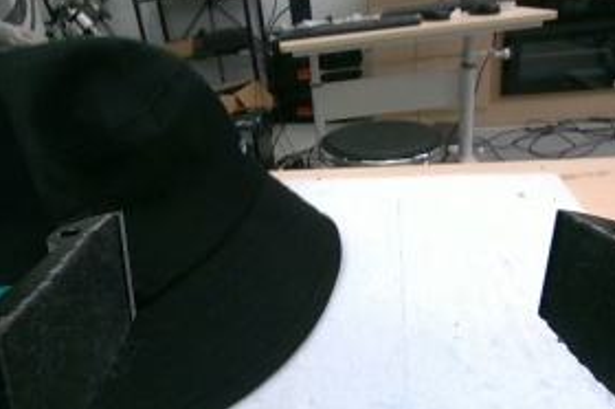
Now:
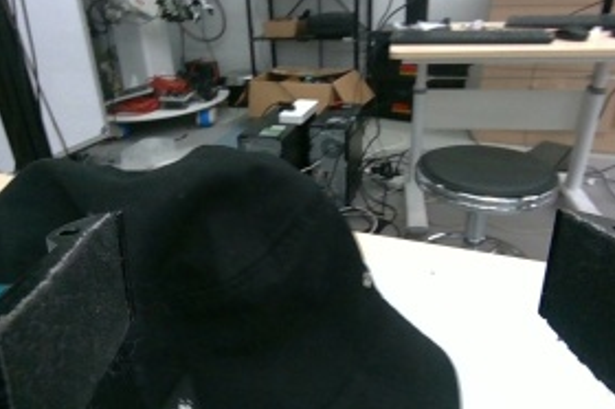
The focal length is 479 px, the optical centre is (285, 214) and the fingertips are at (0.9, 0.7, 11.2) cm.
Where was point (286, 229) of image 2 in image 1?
[161, 93]
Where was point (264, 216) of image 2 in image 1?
[140, 83]
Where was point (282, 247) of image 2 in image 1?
[159, 107]
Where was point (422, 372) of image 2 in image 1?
[302, 220]
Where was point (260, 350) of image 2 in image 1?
[154, 198]
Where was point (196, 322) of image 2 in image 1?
[92, 173]
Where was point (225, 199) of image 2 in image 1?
[101, 68]
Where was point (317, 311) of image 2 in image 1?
[200, 165]
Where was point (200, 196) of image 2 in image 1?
[76, 63]
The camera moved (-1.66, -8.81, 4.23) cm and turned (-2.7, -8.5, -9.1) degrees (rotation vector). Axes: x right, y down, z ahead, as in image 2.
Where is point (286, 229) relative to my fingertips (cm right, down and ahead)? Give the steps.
Match in image 1: (161, 93)
Lens distortion: small
With the camera's turn undone = (161, 93) rotated by (2.7, 8.5, 9.1) degrees = (255, 60)
Parallax in y = 60 - 229 = -169 px
Pixels from centre = 60 - 214 = -154 px
Depth = (focal length × move down - pixels from centre × move ahead) / parallax = (479 × (-8.81) - (-154) × 4.23) / (-169) = (-4219.99 - (-651.42)) / (-169) = -3568.57 / (-169) = 21.1 cm
Right of the camera = (x - centre x) × depth / focal length = (286 - 285) × 21.1 / 479 = 0.0 cm
Down from the camera = (y - centre y) × depth / focal length = (229 - 214) × 21.1 / 479 = 0.7 cm
Offset = (right, down, depth) - fingertips = (0.0, 0.7, 21.1) - (0.9, 0.7, 11.2) = (-0.9, 0.0, 9.9) cm
Would the fingertips close on that exact spot? no
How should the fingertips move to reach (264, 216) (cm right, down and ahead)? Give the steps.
Match in image 1: (140, 83)
Lens distortion: small
With the camera's turn undone = (140, 83) rotated by (2.7, 8.5, 9.1) degrees = (237, 47)
Parallax in y = 47 - 216 = -169 px
Pixels from centre = 47 - 214 = -167 px
Depth = (focal length × move down - pixels from centre × move ahead) / parallax = (479 × (-8.81) - (-167) × 4.23) / (-169) = (-4219.99 - (-706.41)) / (-169) = -3513.58 / (-169) = 20.8 cm
Right of the camera = (x - centre x) × depth / focal length = (264 - 285) × 20.8 / 479 = -0.9 cm
Down from the camera = (y - centre y) × depth / focal length = (216 - 214) × 20.8 / 479 = 0.1 cm
Offset = (right, down, depth) - fingertips = (-0.9, 0.1, 20.8) - (0.9, 0.7, 11.2) = (-1.8, -0.6, 9.6) cm
Would the fingertips close on that exact spot? no
